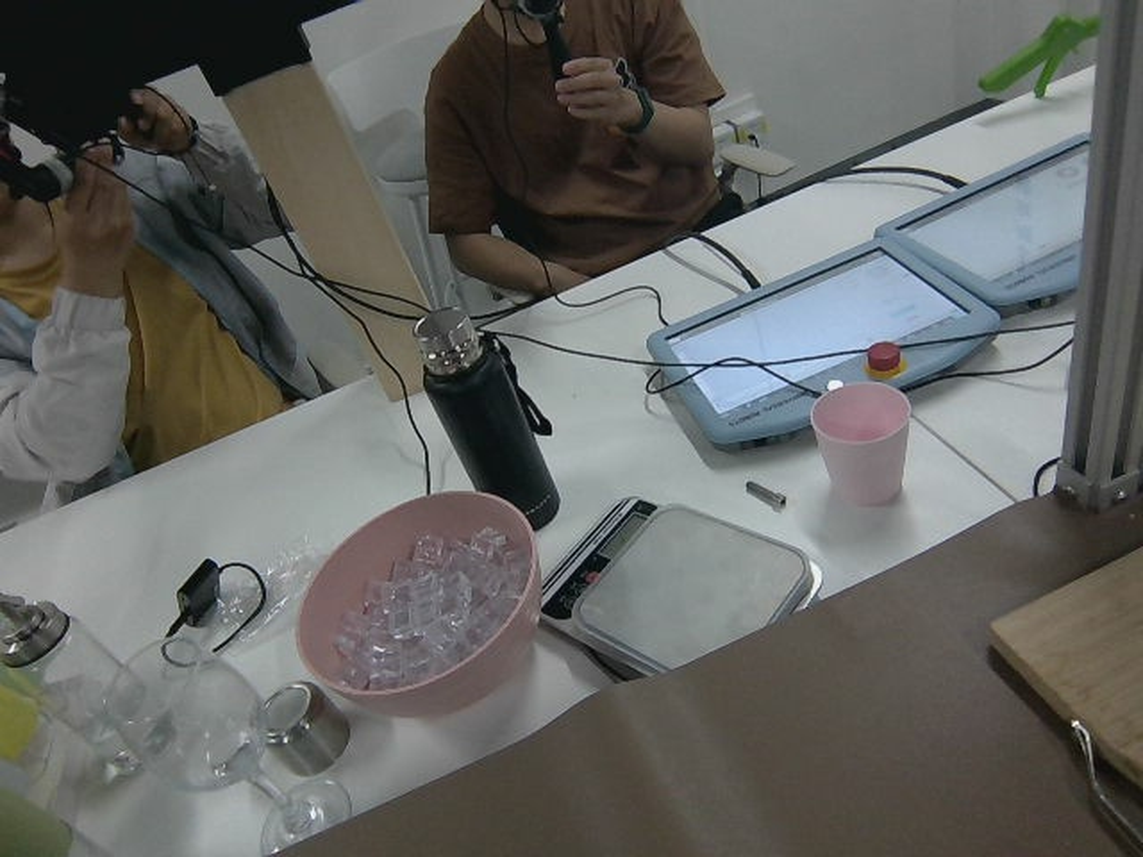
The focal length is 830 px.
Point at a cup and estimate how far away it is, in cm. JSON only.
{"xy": [859, 420], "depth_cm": 69.4}
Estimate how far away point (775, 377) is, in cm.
80.9
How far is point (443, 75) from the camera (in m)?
1.38
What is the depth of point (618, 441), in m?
0.85
